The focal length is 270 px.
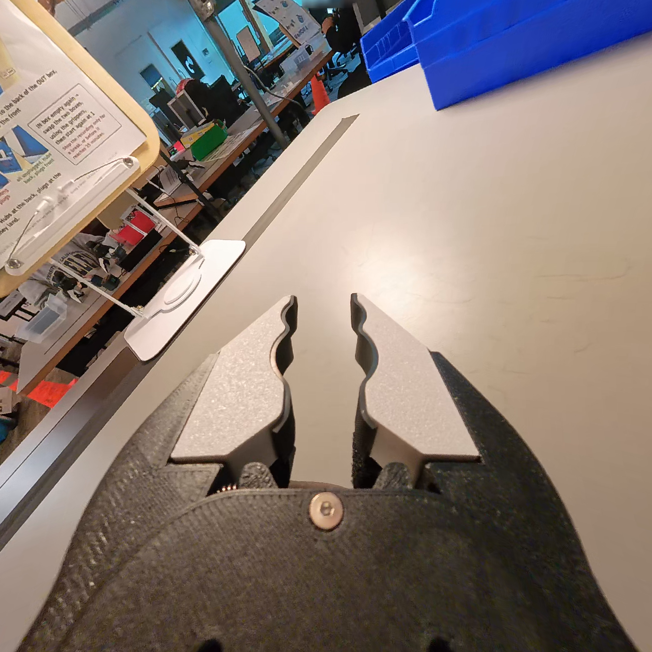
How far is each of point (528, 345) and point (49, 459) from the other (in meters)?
0.536

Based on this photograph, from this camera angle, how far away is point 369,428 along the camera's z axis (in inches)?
2.80

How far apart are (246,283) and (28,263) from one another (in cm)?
26.9

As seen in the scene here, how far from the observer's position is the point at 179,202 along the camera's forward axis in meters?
1.772

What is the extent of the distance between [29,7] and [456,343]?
23.49 inches

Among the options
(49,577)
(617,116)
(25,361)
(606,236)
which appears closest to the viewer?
(606,236)

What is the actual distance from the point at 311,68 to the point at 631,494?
8.268 ft

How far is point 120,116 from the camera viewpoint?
37.2cm

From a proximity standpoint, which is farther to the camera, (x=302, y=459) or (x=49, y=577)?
(x=49, y=577)

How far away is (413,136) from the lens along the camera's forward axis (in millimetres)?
359

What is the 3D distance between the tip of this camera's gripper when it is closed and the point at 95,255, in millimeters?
2044

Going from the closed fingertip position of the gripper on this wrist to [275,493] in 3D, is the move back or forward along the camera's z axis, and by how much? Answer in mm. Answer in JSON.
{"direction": "back", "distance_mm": 100}

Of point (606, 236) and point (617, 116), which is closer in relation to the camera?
point (606, 236)

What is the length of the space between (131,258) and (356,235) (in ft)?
4.951

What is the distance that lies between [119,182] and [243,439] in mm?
465

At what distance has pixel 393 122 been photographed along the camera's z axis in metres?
0.416

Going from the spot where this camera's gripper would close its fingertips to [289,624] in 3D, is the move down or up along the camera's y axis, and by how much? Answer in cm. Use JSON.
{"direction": "down", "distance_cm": 5.8}

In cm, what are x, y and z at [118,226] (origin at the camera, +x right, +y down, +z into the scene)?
(-108.9, -52.3, 143.4)

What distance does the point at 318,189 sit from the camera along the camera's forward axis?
415 millimetres

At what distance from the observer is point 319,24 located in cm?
221.6

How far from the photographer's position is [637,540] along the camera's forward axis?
0.101 meters

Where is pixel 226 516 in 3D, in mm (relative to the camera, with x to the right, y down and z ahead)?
(-18, 35, 50)

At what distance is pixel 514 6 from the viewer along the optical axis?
261 mm

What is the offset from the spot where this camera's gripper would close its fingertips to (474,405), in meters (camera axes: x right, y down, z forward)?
(0.041, 0.038, -0.077)

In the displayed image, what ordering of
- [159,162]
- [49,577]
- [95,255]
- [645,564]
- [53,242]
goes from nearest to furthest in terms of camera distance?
1. [645,564]
2. [49,577]
3. [53,242]
4. [95,255]
5. [159,162]

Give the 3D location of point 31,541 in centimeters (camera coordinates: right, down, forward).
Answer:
(-29.6, 21.7, 27.5)

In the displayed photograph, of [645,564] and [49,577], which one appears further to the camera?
[49,577]
